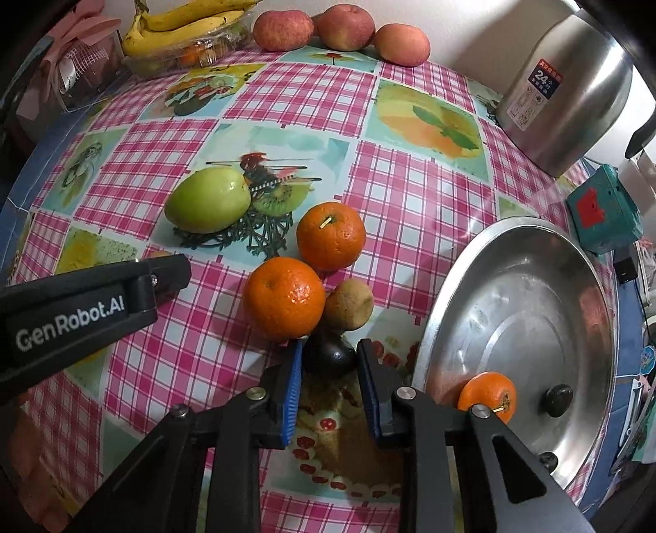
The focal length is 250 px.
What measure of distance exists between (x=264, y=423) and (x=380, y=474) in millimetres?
97

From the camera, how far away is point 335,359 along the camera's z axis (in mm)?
110

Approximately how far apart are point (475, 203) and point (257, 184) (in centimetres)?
16.5

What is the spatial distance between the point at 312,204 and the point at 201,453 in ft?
0.48

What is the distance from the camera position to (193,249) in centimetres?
14.4

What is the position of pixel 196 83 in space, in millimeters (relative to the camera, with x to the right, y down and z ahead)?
(-151, -230, 193)

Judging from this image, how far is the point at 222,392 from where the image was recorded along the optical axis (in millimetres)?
122

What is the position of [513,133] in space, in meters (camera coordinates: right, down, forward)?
(0.221, -0.176, 0.198)

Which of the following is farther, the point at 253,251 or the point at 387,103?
the point at 387,103

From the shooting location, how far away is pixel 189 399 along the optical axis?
0.12 meters

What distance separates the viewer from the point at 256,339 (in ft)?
0.43

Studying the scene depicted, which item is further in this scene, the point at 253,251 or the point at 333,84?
the point at 333,84

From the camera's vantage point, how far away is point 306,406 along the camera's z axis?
0.407 feet

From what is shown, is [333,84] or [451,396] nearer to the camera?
[451,396]

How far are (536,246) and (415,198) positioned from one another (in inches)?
4.04

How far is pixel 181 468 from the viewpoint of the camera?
0.145 ft

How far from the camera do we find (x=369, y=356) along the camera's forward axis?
0.10 meters

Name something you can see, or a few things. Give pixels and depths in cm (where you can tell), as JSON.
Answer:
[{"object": "steel basin", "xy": [574, 263]}, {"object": "dark fruit", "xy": [329, 356], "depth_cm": 11.0}]
